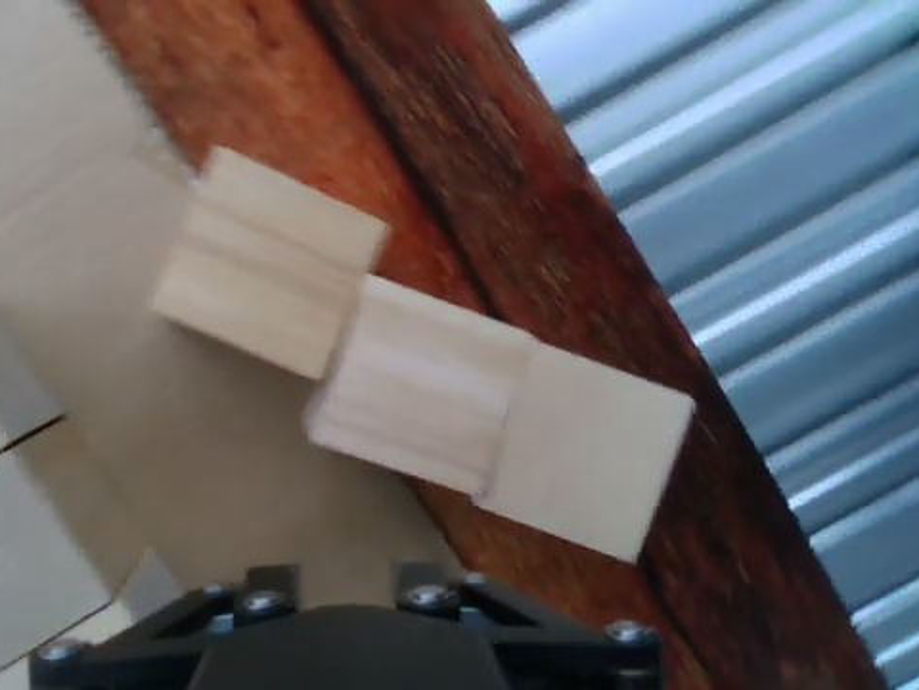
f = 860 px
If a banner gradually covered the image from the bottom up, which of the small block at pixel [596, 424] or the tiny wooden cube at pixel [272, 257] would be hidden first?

the small block

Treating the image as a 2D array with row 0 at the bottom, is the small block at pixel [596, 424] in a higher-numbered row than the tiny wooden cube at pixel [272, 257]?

no

